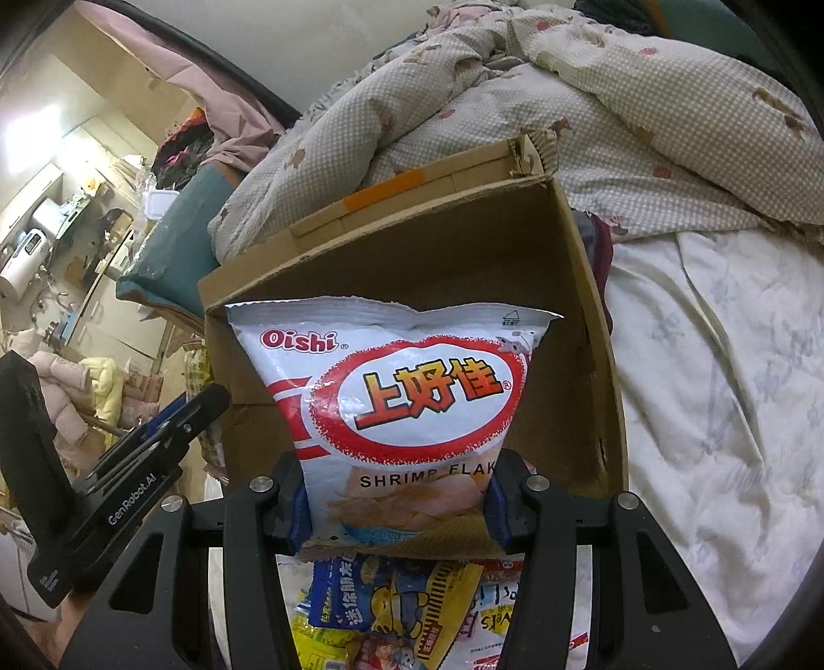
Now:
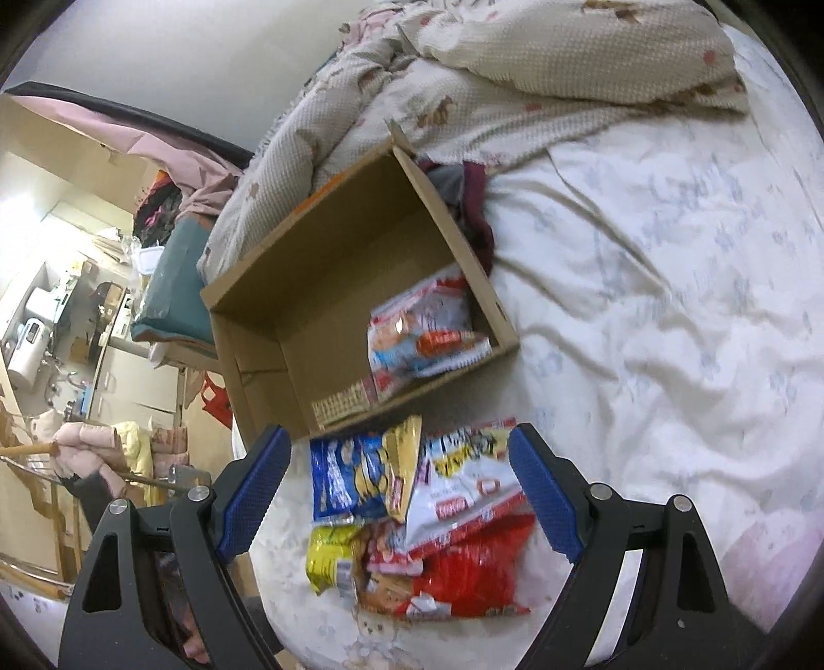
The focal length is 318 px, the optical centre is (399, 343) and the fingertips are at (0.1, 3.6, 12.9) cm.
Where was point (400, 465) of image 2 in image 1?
[442, 613]
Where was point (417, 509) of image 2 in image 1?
[453, 662]
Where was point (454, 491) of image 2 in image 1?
[498, 649]
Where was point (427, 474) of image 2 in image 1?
[471, 627]
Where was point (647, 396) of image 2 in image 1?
[703, 564]
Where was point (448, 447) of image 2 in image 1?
[502, 599]
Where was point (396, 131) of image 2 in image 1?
[542, 146]
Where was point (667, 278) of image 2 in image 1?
[764, 447]
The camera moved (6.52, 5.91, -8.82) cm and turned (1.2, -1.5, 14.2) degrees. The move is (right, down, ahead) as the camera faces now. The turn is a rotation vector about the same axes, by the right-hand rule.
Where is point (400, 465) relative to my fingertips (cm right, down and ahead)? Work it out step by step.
Same point in image 1: (442, 613)
Lens distortion: too large to triangulate
Depth by eye ≈ 21.6 cm
Right of the camera ≈ 0.1 cm
Down from the camera ≈ 8.8 cm
From the fingertips = (right, down, depth) − fingertips = (0.1, 8.8, 21.6) − (0.1, 3.6, 12.9) = (0.0, 5.2, 8.7) cm
Would the fingertips close on that exact spot? no
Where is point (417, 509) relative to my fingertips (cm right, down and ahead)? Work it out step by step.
Same point in image 1: (453, 662)
Lens distortion: too large to triangulate
Depth by eye ≈ 19.0 cm
Right of the camera ≈ 1.2 cm
Down from the camera ≈ 11.0 cm
From the fingertips = (right, down, depth) − fingertips = (1.2, 11.0, 19.0) − (0.1, 3.6, 12.9) = (1.1, 7.4, 6.1) cm
Would the fingertips close on that exact spot? no
